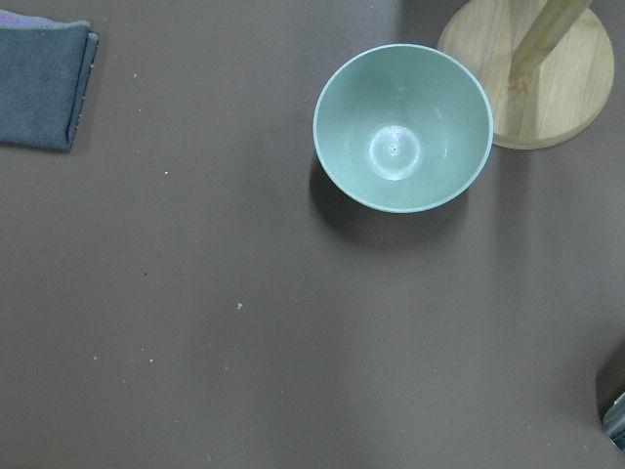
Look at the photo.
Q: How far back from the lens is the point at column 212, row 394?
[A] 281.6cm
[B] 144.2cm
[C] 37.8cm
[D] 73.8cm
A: C
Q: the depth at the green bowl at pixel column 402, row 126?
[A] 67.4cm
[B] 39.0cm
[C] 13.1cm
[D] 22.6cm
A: B
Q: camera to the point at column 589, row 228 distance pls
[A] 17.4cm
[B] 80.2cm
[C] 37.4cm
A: C
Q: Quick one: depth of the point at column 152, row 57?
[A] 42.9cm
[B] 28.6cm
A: A
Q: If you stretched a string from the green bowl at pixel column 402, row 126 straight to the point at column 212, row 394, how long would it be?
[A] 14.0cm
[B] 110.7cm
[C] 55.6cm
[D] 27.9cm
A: D
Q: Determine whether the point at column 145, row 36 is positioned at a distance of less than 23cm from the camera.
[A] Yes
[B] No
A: B
